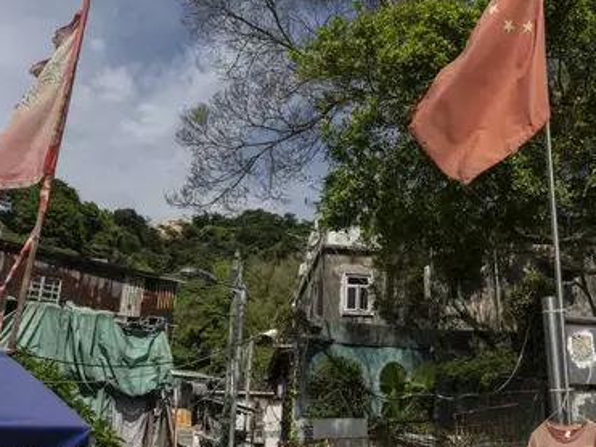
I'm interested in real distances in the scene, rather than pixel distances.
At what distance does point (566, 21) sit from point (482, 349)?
13938 millimetres

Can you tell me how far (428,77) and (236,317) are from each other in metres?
9.79

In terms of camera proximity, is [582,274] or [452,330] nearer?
[582,274]

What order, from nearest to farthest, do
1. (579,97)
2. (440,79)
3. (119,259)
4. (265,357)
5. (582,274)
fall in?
1. (440,79)
2. (579,97)
3. (582,274)
4. (265,357)
5. (119,259)

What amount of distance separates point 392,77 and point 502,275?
53.4 feet

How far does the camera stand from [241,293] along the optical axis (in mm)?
18431

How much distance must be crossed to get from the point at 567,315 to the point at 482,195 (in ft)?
20.7

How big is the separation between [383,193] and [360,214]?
759 mm

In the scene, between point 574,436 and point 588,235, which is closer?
point 574,436

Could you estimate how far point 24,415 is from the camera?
4.36 m

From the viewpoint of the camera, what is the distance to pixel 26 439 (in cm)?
428

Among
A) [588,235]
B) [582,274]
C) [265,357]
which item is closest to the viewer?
[588,235]

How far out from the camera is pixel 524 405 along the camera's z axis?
270 inches

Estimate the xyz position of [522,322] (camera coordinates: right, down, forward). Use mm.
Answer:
(6690, 2953, 21052)

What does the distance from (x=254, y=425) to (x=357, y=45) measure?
1971 cm

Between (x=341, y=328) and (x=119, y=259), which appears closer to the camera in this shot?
(x=341, y=328)

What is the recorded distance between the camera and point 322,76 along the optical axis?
1252cm

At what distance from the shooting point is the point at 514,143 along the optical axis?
5.73m

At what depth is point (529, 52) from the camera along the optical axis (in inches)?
238

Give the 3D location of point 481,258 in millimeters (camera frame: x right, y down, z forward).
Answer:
(3519, 668, 13658)

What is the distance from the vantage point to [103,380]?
22.3 meters

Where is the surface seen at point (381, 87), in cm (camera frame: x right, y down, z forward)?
(133, -215, 1137)

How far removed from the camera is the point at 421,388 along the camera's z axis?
2074cm
